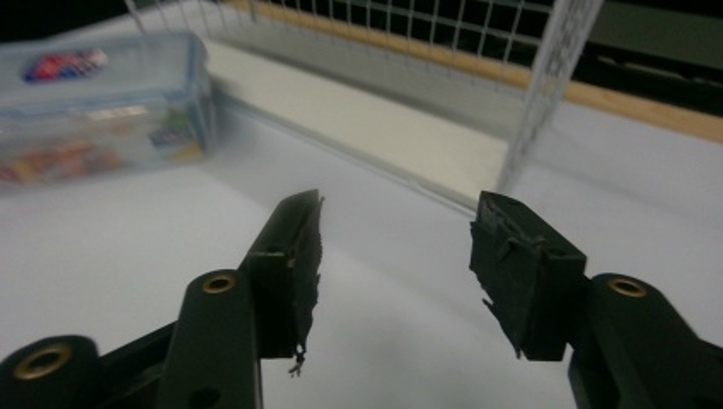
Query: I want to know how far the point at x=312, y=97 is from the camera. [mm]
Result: 356 mm.
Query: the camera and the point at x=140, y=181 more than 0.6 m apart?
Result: No.
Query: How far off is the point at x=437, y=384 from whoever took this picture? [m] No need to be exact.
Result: 0.19 m.
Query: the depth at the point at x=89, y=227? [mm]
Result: 261 mm.
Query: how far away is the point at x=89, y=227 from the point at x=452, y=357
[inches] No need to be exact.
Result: 10 in.
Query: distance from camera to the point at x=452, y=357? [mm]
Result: 197 mm.
